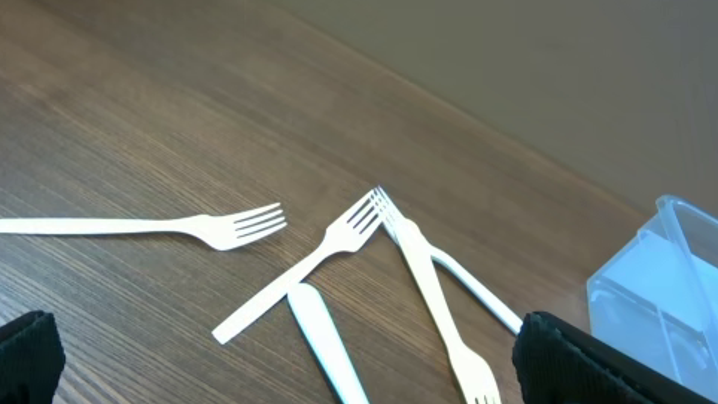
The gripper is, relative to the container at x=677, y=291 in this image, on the left.
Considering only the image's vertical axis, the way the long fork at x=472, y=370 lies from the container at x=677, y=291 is down.
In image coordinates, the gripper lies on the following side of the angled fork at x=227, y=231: right.
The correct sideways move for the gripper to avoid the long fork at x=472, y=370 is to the left.
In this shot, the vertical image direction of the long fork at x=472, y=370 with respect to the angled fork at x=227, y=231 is down.
